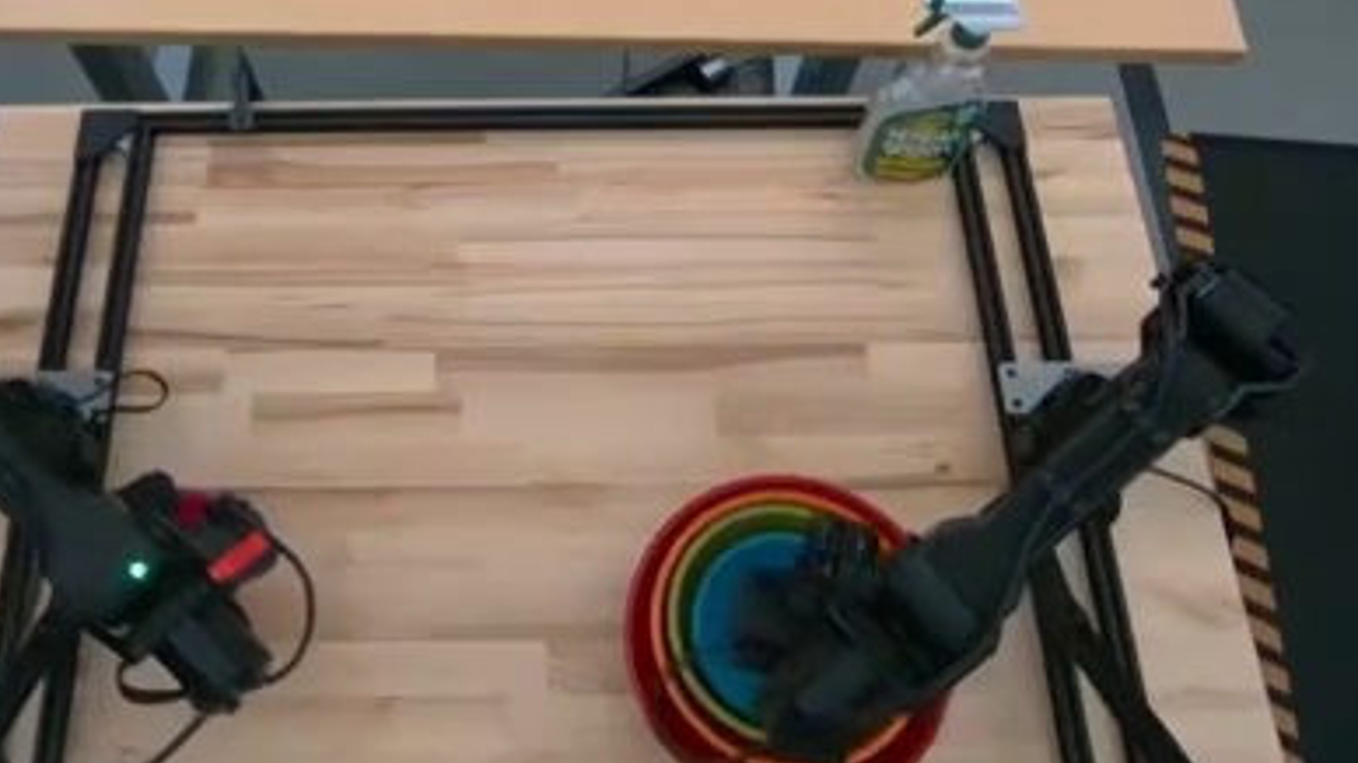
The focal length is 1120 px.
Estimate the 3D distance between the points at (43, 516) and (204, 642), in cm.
14.0
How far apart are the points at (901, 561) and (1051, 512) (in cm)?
8.9
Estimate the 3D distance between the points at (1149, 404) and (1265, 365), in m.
0.09
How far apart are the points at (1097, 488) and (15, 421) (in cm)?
77.2
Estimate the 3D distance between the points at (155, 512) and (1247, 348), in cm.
77.5
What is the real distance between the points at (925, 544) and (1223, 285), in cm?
24.0
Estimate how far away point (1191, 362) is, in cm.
62.9
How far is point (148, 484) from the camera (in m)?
0.89
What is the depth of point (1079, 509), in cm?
63.3
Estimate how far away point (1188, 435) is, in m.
0.63
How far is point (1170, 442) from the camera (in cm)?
62.2
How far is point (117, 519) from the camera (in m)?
0.70
